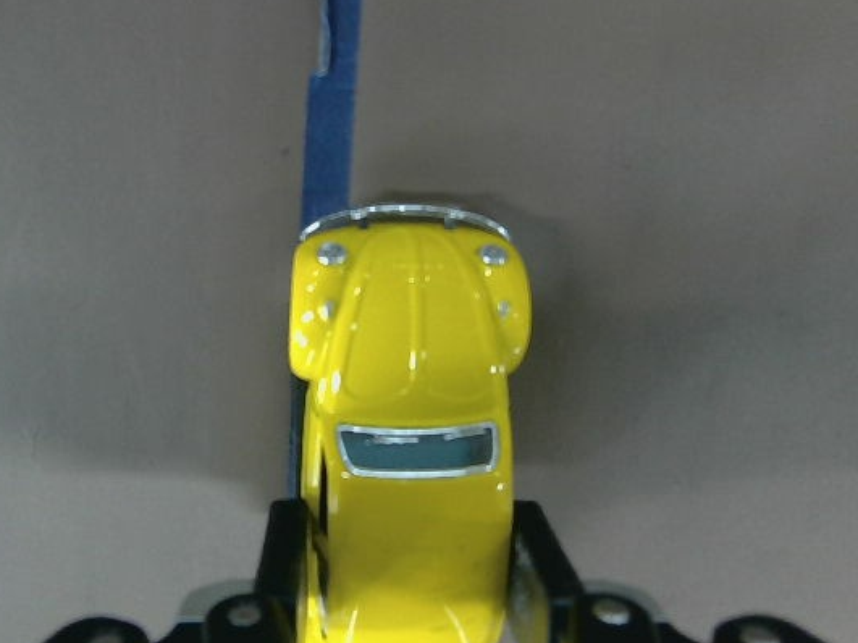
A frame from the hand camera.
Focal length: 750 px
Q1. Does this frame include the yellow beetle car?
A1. Yep

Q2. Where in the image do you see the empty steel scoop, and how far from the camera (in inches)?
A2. I can't see the empty steel scoop here.

